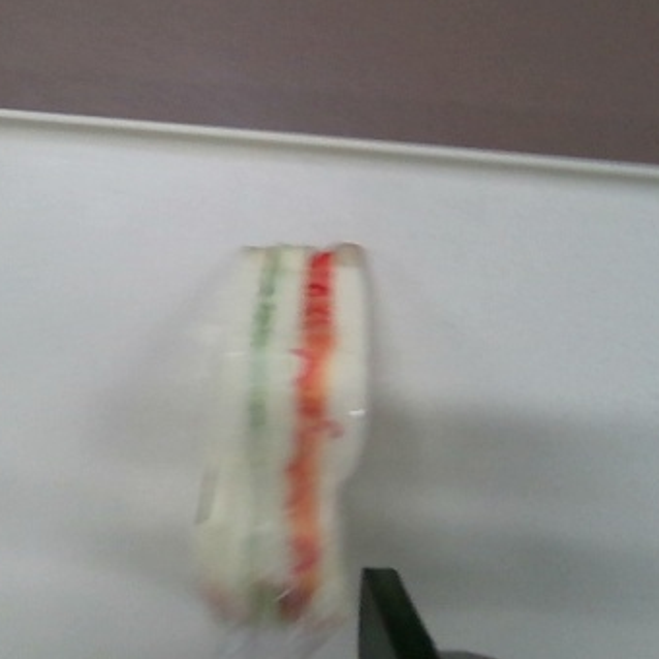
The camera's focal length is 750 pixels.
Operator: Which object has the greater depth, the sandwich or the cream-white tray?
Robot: The cream-white tray.
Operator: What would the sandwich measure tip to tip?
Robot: Roughly 5.5 in.
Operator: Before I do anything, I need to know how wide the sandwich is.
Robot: Roughly 2.2 in.
